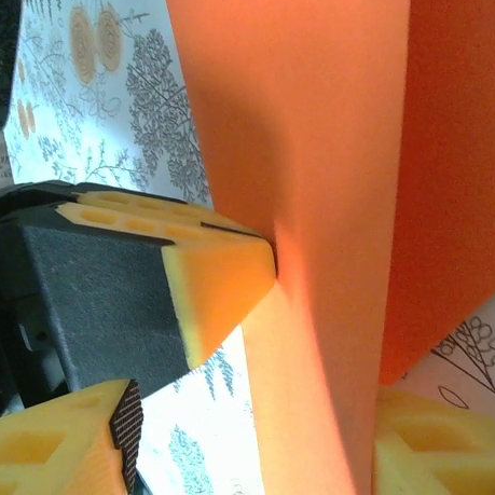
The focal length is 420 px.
The horizontal offset in the image from the tool tip to the orange paper at <294, 64> is 16 mm to the right.
The remaining forward travel before the fingers are even with the orange paper at <294, 64> is 40 mm.
In this camera frame, the fingers aim at the orange paper at <294, 64> once they move up.
